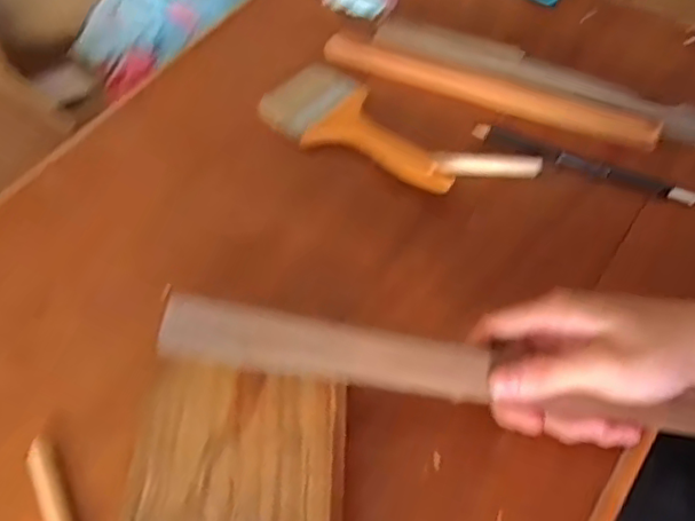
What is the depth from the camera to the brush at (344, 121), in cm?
53.1
